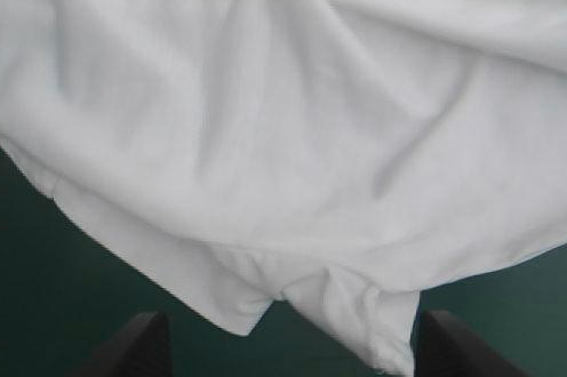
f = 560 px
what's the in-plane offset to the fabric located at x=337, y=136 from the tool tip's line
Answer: right 25mm; up 5mm
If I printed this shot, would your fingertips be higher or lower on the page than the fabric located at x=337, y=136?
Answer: lower
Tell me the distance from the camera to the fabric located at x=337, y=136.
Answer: 283mm
